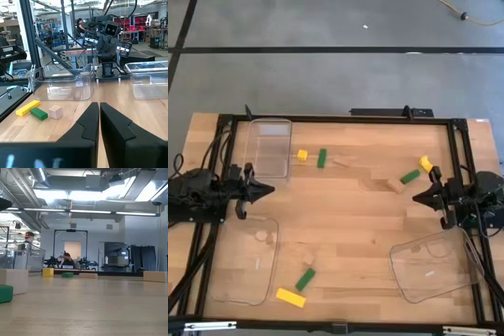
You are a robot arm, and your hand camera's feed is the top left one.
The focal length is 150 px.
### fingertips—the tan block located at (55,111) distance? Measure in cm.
Approx. 35.9 centimetres

